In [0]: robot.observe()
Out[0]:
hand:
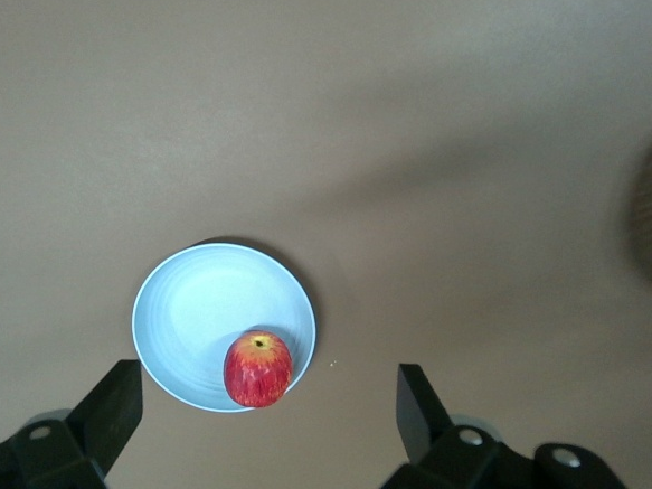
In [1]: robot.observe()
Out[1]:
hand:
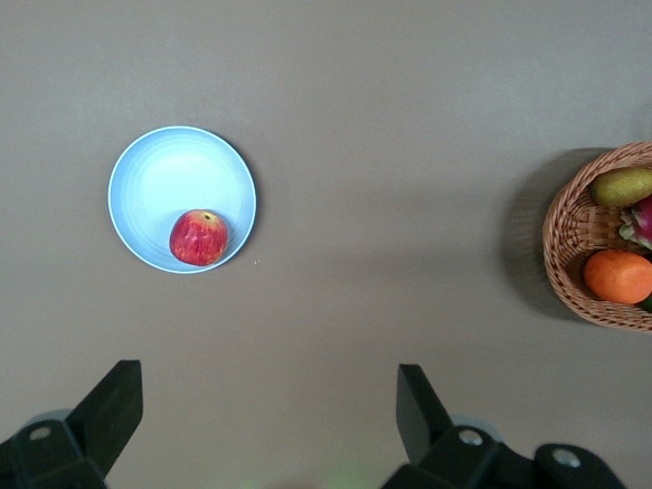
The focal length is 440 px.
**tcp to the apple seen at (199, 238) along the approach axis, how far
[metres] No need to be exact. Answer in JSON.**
{"estimate_m": 0.38}

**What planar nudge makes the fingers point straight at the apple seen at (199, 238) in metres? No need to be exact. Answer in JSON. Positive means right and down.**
{"right_m": -0.11, "down_m": -0.01}

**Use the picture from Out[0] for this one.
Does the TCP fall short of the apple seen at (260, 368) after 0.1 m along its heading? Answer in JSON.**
{"estimate": true}

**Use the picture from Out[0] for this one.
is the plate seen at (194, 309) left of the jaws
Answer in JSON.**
{"estimate": true}

